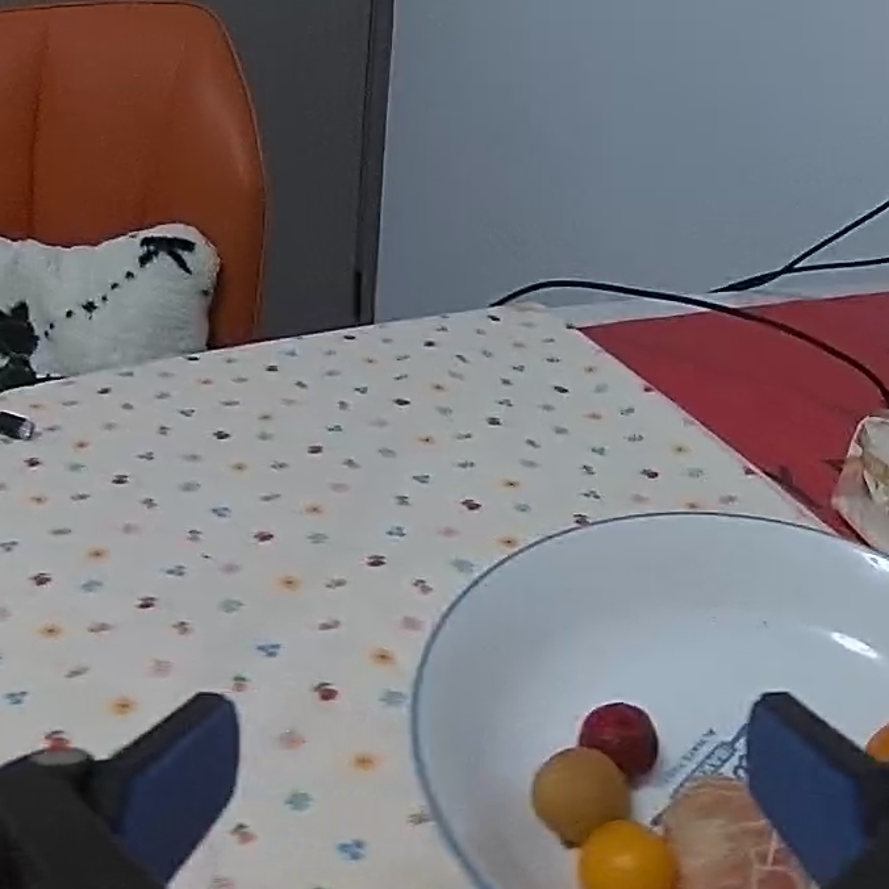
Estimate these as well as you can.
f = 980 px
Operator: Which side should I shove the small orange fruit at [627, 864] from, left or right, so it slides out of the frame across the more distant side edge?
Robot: right
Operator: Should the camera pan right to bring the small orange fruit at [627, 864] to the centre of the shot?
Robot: yes
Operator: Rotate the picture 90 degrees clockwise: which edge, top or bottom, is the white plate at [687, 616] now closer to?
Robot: bottom
